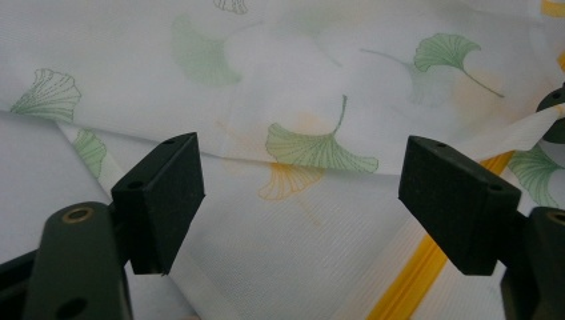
Input: What distance separates the cloth at (313, 87) from the point at (24, 247)? (in centimeters) Leave out the unit.
Output: 15.3
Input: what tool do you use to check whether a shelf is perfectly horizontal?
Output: a spirit level
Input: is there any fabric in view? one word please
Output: yes
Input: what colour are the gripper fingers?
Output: the gripper fingers are black.
Input: How far does the camera sit from the point at (267, 267)? (in centimeters) Leave out the unit.
Output: 11.6
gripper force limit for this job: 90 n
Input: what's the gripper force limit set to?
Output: 90 n
Input: The cloth at (313, 87) — depth? (in centimeters) Leave out the unit.
Output: 16.8
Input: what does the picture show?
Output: two dark gripper fingers are held open over pale, thin fabric printed with fan-shaped leaves and trimmed with a yellow band.
